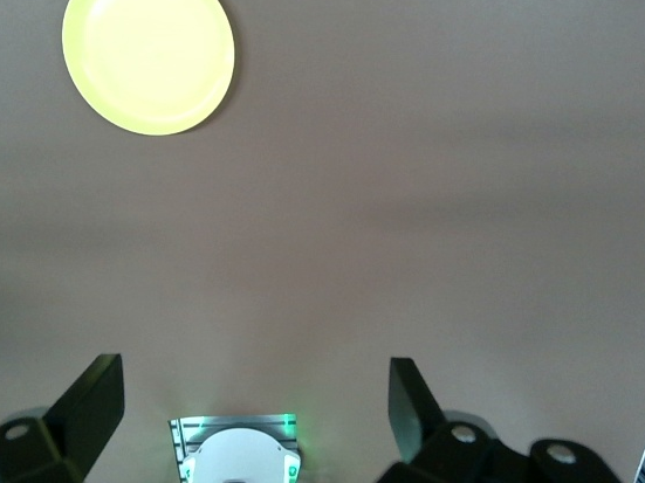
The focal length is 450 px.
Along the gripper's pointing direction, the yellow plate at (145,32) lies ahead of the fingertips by 35.8 cm.
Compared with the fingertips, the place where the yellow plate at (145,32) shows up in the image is higher.
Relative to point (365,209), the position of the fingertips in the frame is lower.
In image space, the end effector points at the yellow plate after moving up.
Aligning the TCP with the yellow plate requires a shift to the left.
